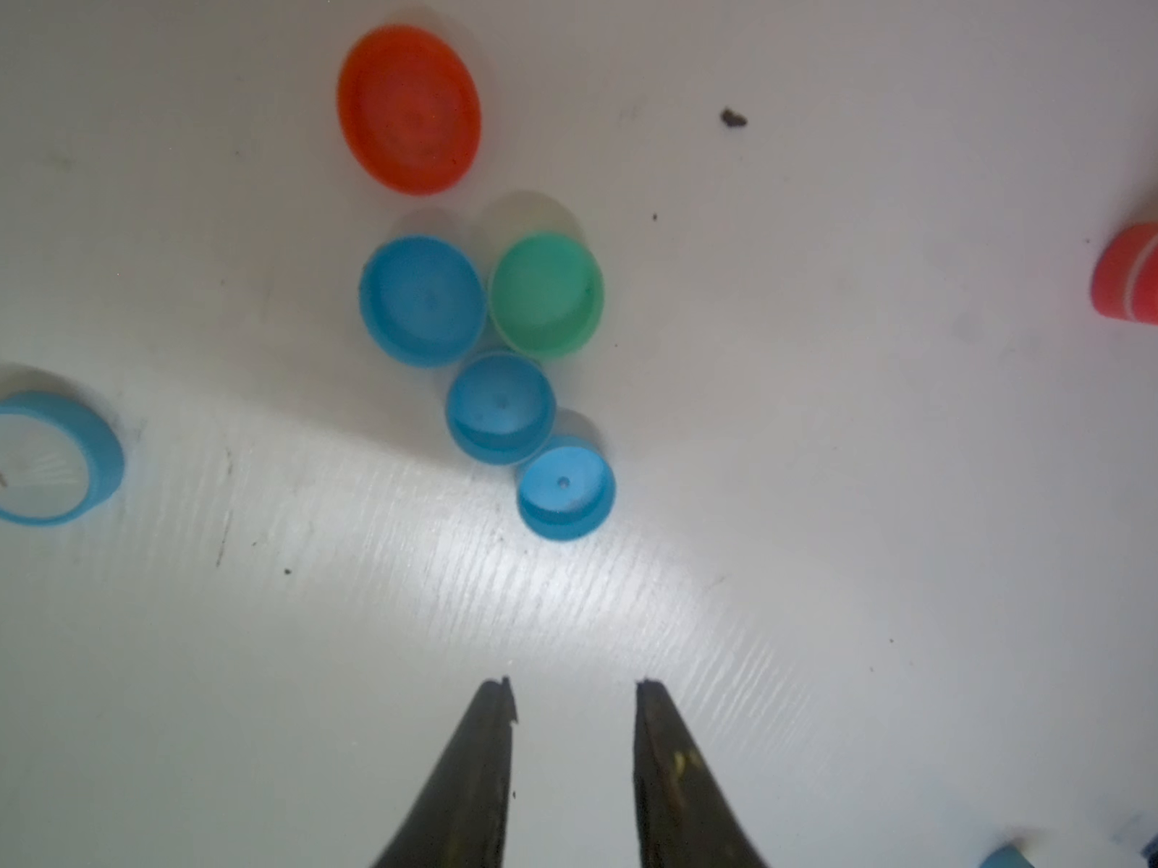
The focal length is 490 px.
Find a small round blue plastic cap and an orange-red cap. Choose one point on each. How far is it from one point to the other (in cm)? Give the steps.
Small round blue plastic cap: at (423, 305), depth ≈ 10.8 cm
Orange-red cap: at (409, 98), depth ≈ 9.5 cm
Gap across the image ≈ 3.5 cm
Depth gap = 10.8 - 9.5 = 1.3 cm
Straight-line distance = √(gap across the image² + depth gap²) = √(3.5² + 1.3²) = 3.7 cm
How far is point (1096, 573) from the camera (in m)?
0.190
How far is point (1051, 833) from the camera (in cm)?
25.4
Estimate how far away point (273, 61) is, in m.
0.092
